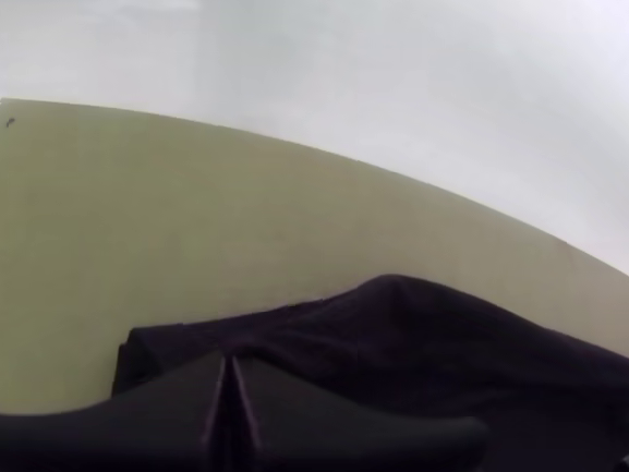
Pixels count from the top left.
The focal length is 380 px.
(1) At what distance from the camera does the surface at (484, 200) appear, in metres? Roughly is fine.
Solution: about 0.51 metres
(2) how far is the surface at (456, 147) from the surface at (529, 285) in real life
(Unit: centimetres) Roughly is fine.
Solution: about 19 centimetres
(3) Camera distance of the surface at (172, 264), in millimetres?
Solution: about 211 millimetres
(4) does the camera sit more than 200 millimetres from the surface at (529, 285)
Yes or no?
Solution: yes
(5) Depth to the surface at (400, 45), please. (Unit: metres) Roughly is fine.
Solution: about 0.33 metres
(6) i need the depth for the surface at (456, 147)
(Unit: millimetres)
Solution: about 437 millimetres
